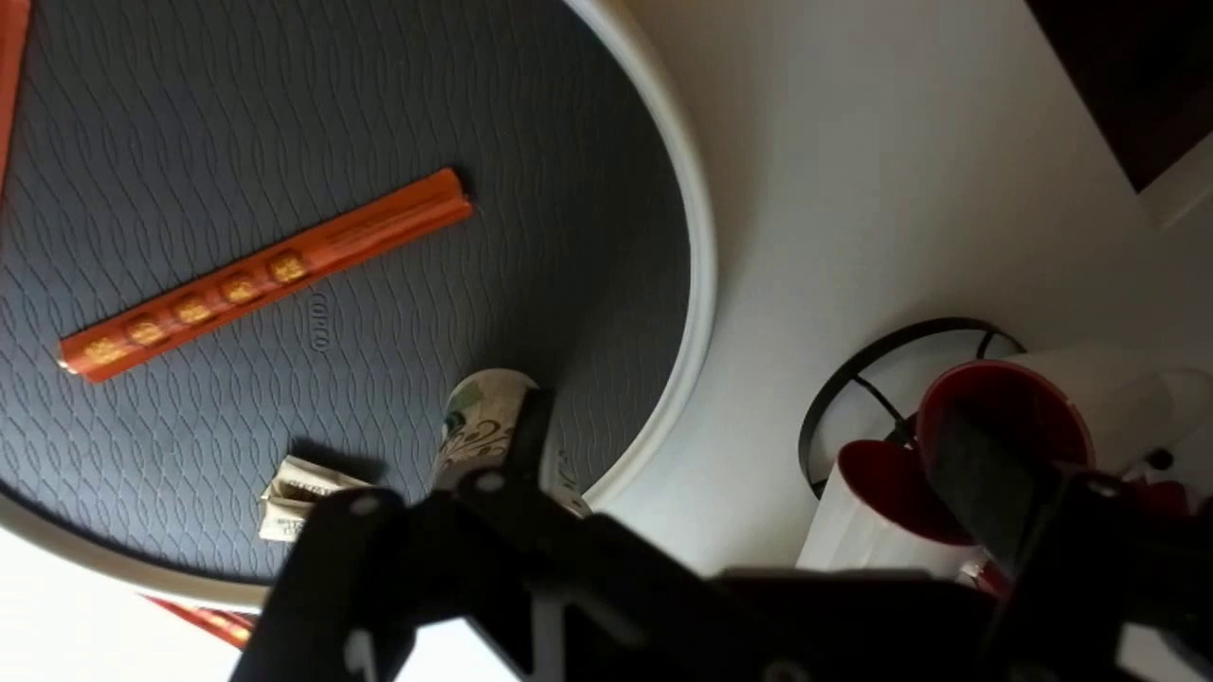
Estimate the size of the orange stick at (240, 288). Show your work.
Real span: about 22.5 cm
Opposite edges: (65, 367), (462, 189)
Apparent span = sqrt((462 - 65)^2 + (367 - 189)^2) = 435 px
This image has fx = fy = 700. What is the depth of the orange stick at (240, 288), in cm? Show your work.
Depth = focal length * real span / apparent span = 700 * 22.5 / 435 = 36.2 cm
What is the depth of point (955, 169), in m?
0.429
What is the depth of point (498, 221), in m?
0.373
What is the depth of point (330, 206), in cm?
35.2
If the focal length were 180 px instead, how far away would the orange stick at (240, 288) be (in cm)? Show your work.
Depth = focal length * real span / apparent span = 180 * 22.5 / 435 = 9.3 cm
